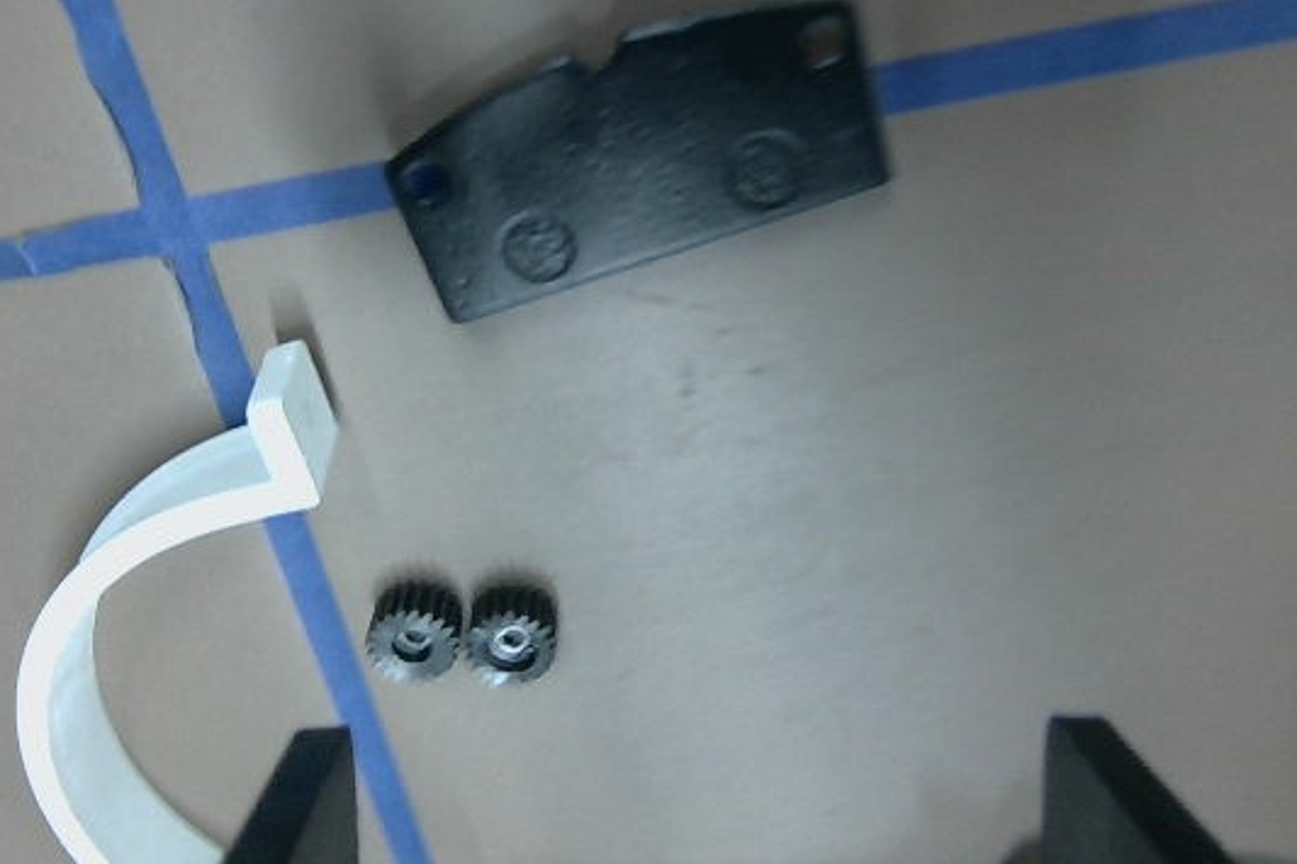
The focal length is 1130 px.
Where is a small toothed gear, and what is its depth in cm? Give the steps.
Position in the image: (417, 619)
Endpoints: (413, 582), (413, 682)
Size in the image = 682 - 582 = 100 px
Real size ≈ 2.3 cm
Distance from the camera = focal length × real size / size in the image = 1130 × 2.3 / 100 = 26.0 cm
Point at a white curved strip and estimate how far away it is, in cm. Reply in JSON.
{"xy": [261, 470], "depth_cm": 22.8}
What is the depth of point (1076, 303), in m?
0.23
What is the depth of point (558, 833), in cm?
29.9
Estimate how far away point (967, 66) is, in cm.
20.9
